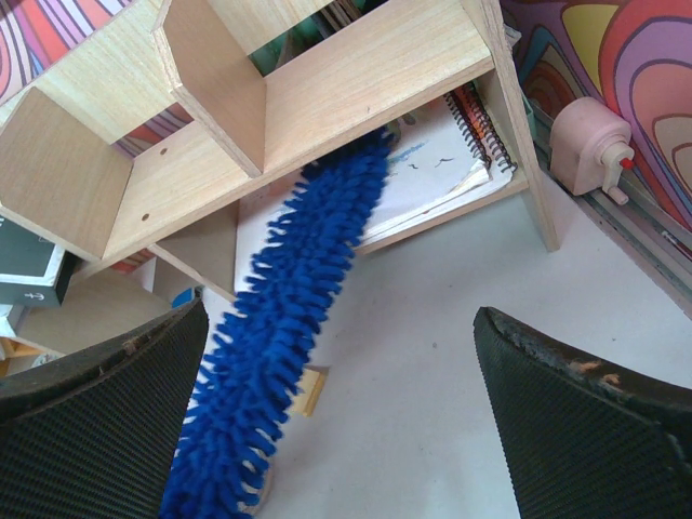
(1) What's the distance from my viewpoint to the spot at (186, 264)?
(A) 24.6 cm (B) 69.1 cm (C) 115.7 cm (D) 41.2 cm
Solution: (D) 41.2 cm
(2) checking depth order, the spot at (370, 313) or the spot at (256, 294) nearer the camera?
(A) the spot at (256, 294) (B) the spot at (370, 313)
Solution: (A) the spot at (256, 294)
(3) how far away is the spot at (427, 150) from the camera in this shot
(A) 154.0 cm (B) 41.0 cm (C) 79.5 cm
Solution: (B) 41.0 cm
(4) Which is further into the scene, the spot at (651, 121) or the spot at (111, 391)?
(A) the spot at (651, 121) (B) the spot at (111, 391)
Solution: (A) the spot at (651, 121)
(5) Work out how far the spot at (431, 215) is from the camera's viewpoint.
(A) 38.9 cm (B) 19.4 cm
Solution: (A) 38.9 cm
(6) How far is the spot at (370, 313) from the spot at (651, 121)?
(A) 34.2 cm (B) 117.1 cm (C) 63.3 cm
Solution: (A) 34.2 cm
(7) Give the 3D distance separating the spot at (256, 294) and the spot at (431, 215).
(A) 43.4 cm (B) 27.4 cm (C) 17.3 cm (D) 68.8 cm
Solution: (C) 17.3 cm
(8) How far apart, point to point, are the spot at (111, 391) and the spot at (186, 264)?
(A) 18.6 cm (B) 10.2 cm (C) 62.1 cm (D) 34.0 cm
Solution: (D) 34.0 cm
